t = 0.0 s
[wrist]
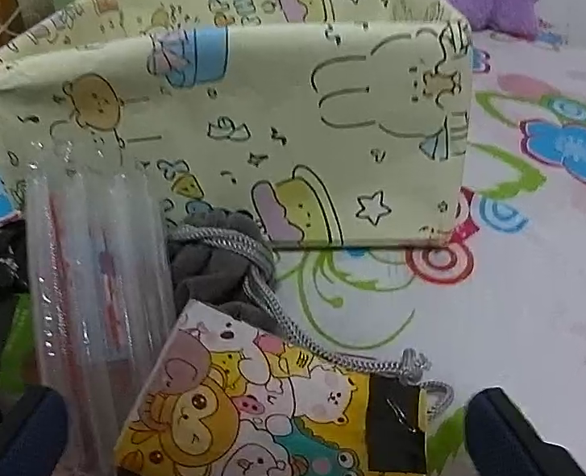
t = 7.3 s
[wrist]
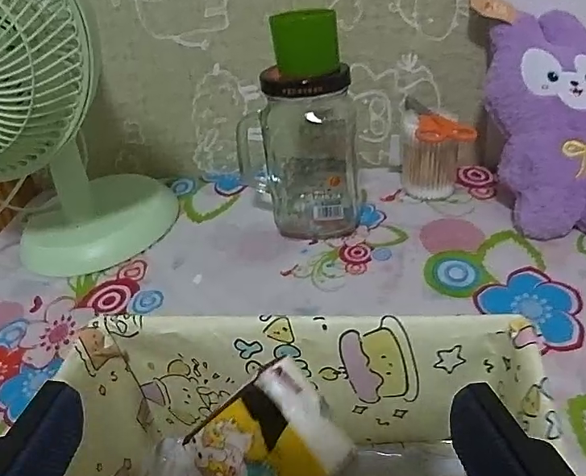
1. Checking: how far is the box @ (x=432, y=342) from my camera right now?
192 millimetres
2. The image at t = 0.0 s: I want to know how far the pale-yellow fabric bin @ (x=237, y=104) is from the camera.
166 millimetres
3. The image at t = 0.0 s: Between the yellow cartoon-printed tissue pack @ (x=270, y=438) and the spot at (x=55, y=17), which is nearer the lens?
the yellow cartoon-printed tissue pack @ (x=270, y=438)
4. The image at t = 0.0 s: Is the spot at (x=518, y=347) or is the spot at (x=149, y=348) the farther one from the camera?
the spot at (x=518, y=347)
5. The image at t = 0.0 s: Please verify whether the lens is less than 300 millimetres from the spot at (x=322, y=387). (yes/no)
yes
